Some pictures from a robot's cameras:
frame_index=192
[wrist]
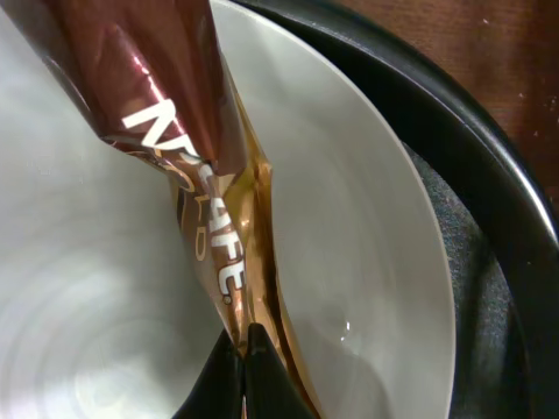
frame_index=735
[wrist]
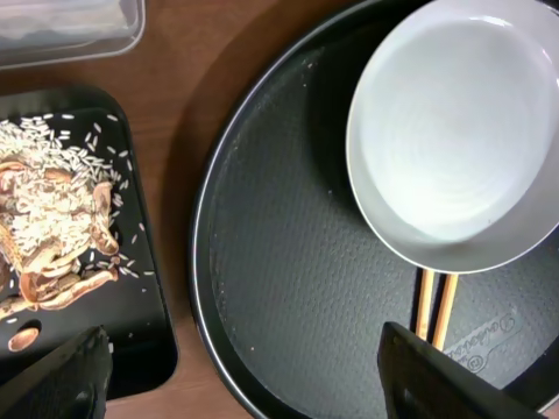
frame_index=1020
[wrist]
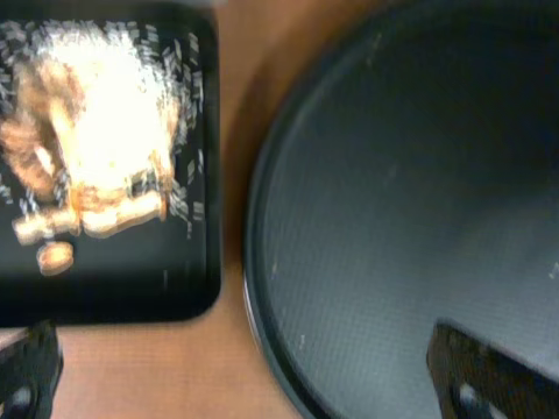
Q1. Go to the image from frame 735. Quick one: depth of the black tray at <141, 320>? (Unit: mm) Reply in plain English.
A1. The distance between the lens and the black tray at <141, 320> is 259 mm.

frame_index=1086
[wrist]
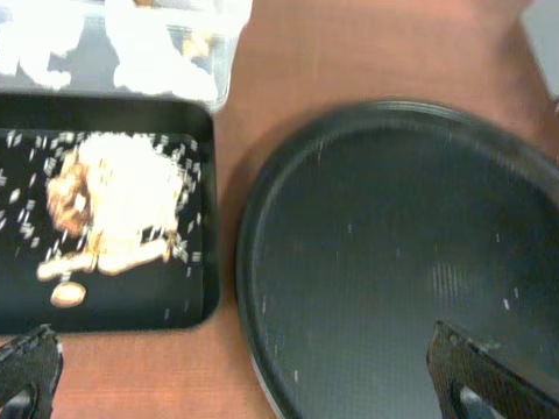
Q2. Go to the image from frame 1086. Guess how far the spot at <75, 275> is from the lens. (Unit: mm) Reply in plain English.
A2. The depth of the spot at <75, 275> is 263 mm.

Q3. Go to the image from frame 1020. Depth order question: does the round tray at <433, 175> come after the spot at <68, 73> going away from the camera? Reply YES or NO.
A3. YES

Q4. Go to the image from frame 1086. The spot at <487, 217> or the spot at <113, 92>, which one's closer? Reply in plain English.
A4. Of the spot at <113, 92> and the spot at <487, 217>, the shallower in depth is the spot at <113, 92>.

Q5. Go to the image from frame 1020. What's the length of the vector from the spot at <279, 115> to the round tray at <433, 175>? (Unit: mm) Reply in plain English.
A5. The distance from the spot at <279, 115> to the round tray at <433, 175> is 119 mm.

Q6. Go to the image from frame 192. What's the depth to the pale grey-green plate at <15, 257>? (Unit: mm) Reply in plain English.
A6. From the lens, the pale grey-green plate at <15, 257> is about 88 mm away.

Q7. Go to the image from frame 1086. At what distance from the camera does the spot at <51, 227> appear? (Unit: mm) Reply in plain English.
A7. The distance from the camera to the spot at <51, 227> comes out to 273 mm.

